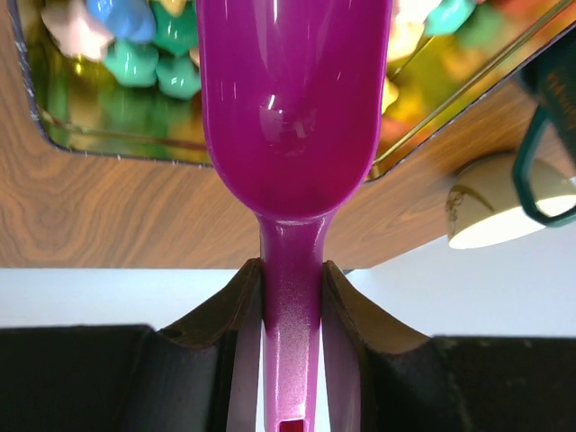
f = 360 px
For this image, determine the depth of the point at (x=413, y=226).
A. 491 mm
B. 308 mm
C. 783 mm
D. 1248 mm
A.

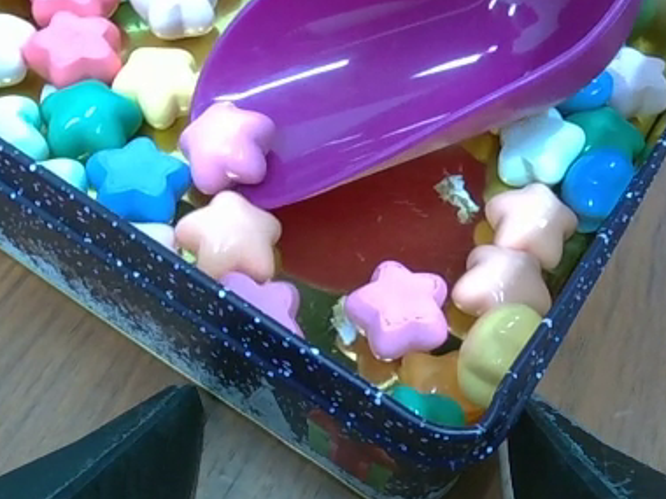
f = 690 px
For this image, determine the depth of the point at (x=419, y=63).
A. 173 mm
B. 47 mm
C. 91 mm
A.

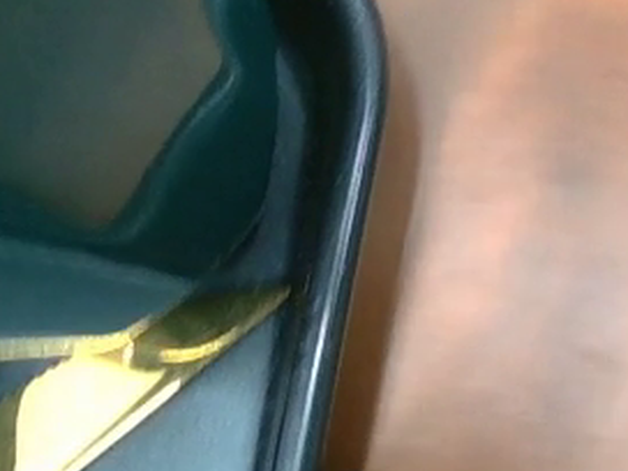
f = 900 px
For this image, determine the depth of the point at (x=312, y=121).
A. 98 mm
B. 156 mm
B.

